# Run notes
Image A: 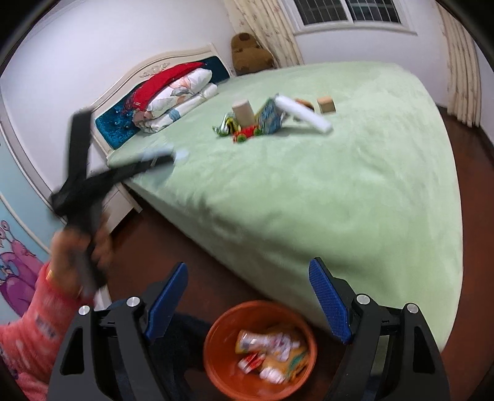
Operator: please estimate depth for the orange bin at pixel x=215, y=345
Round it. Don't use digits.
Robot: Thirty-seven centimetres.
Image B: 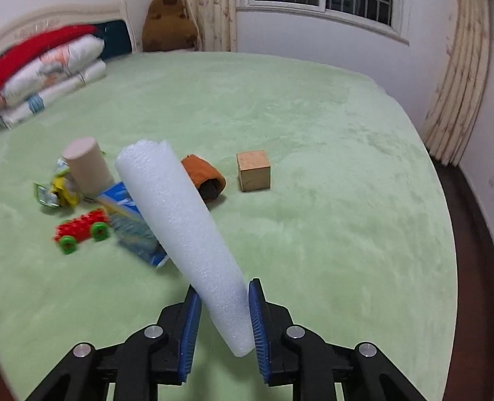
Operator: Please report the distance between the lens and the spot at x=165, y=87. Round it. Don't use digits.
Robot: Sixty-seven centimetres.
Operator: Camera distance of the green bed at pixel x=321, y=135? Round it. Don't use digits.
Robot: Forty centimetres.
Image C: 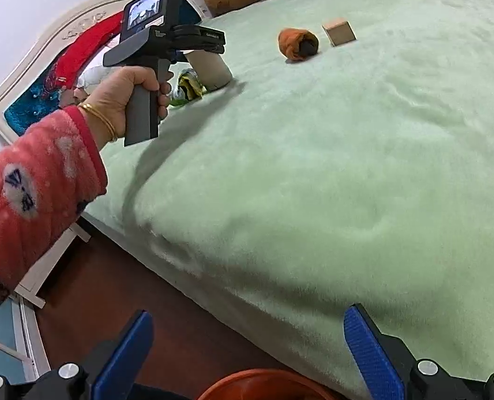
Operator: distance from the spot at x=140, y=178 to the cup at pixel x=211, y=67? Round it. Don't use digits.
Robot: Twenty-one centimetres.
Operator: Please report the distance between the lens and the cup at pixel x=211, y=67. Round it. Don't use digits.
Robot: Forty centimetres.
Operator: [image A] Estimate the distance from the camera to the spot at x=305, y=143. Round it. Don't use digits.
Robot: Twenty-nine centimetres.
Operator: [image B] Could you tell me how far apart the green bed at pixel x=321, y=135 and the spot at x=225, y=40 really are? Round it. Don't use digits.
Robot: Two hundred four centimetres.
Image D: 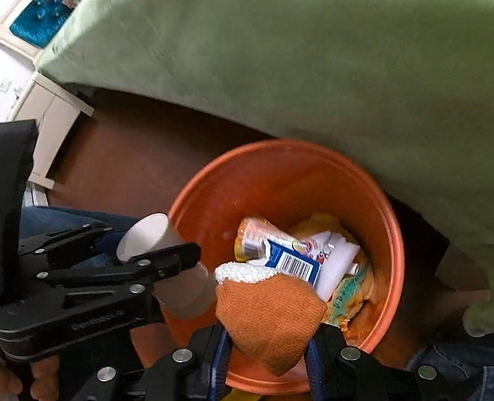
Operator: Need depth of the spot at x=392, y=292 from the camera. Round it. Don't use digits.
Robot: Fifteen centimetres.
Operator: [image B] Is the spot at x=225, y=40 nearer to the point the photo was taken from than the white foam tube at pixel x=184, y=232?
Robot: No.
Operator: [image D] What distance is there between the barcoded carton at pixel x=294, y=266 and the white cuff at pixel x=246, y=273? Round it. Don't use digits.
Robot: Nineteen centimetres.
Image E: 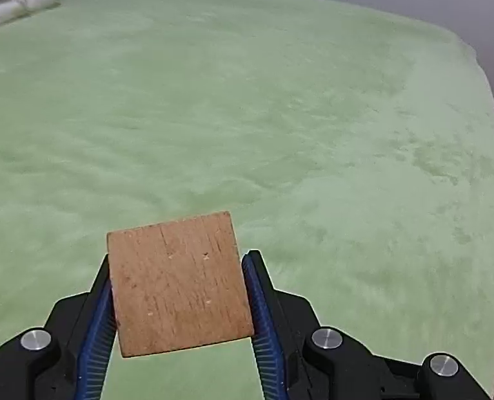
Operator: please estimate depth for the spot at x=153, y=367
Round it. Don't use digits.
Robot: Twenty-seven centimetres.
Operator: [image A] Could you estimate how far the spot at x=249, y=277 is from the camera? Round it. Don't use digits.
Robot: Thirty-eight centimetres.
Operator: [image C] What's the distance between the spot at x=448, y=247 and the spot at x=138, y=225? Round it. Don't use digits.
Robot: Twenty-eight centimetres.
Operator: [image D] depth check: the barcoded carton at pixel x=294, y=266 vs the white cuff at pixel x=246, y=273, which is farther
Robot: The barcoded carton.
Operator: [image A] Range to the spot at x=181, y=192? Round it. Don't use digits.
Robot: Thirty-seven centimetres.
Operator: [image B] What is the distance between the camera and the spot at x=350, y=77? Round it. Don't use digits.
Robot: Ninety-nine centimetres.
